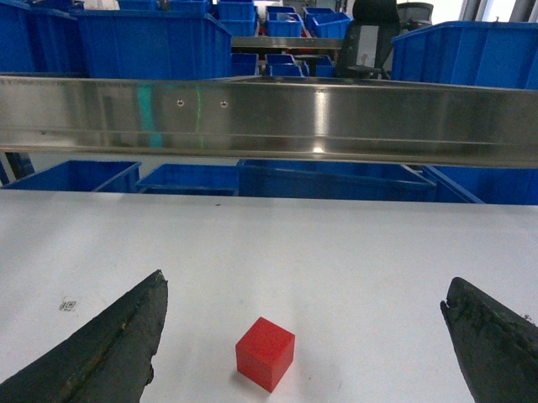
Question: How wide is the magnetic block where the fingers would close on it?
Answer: approximately 4.6 centimeters

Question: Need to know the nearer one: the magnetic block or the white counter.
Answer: the magnetic block

